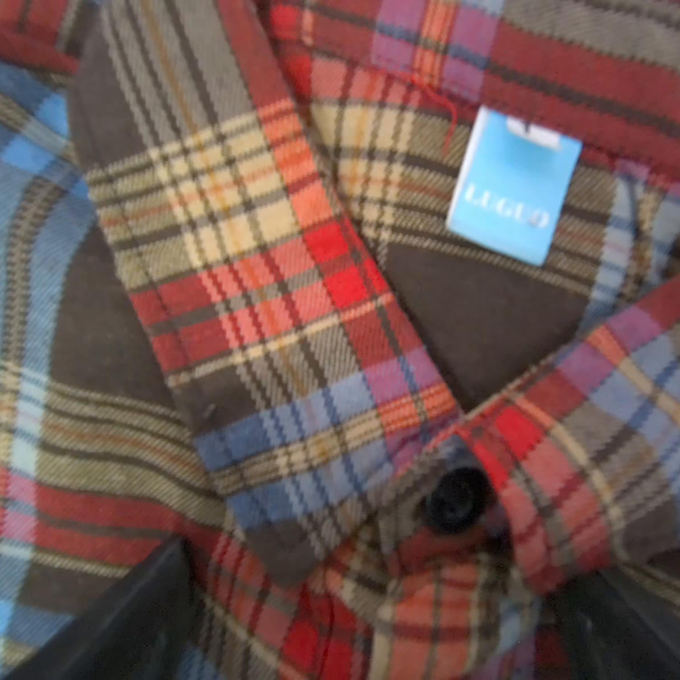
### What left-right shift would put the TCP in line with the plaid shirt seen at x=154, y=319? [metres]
0.040 metres to the left

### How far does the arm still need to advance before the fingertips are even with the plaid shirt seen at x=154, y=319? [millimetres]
10 millimetres

